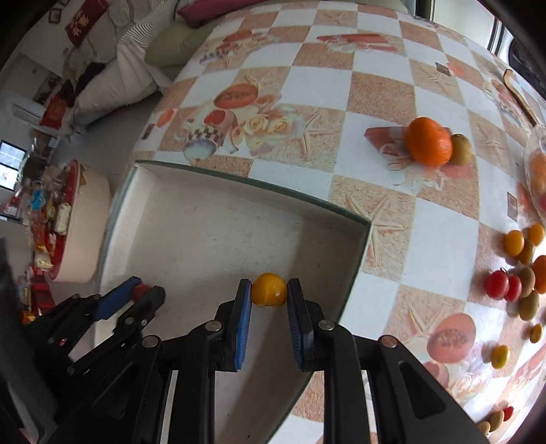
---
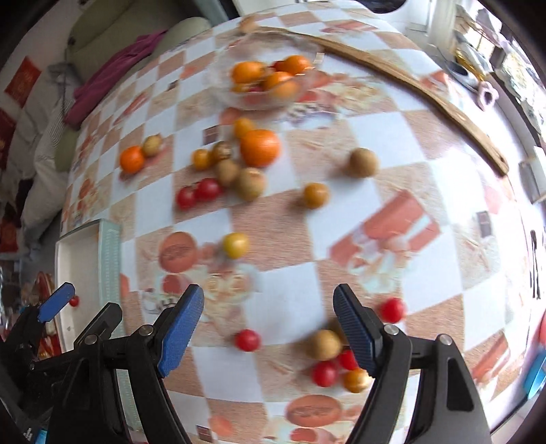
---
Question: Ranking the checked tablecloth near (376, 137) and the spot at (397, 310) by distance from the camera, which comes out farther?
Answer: checked tablecloth near (376, 137)

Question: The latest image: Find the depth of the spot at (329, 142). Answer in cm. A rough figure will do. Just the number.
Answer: 18

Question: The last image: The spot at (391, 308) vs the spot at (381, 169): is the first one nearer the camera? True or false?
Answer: true

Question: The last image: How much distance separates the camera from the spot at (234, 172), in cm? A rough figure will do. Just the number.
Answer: 18

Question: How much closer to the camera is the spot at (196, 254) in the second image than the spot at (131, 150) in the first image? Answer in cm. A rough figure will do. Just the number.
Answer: 91

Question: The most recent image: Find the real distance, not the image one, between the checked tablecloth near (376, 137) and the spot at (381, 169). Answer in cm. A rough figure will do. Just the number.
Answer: 4

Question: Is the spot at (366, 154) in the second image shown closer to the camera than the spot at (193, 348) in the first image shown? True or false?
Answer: false

